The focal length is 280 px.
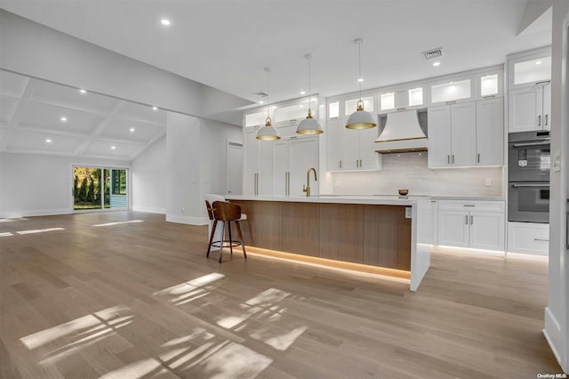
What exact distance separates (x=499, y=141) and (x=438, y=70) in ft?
4.86

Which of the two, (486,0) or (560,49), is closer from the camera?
(560,49)

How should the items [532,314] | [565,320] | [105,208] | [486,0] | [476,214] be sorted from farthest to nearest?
[105,208] > [476,214] > [486,0] > [532,314] > [565,320]

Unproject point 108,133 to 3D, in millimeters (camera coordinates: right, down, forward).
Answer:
(-5915, -1892, 9258)

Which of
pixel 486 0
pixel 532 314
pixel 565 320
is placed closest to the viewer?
pixel 565 320

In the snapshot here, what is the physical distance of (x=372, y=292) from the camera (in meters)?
2.76

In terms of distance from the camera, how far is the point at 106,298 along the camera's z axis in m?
2.61

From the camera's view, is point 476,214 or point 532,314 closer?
point 532,314

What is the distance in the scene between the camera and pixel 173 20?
10.6ft

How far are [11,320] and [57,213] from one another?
32.5ft

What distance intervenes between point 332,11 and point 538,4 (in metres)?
2.05

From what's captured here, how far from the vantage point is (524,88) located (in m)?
3.98

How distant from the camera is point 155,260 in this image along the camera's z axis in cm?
394

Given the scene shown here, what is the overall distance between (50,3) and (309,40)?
2921mm

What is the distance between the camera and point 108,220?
840 cm

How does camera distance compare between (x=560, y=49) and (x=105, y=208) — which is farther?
(x=105, y=208)

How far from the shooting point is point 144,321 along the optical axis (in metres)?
2.16

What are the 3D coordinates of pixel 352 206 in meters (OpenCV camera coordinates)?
(0.83, 0.21, 3.36)

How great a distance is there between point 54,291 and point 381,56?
16.4 ft

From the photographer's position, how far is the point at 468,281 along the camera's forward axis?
3.10 metres

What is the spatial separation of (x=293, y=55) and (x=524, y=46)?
3.22 meters

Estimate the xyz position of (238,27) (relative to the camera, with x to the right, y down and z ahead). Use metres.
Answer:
(-0.56, -1.99, 3.39)

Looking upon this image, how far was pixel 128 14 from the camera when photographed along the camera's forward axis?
3.14 m
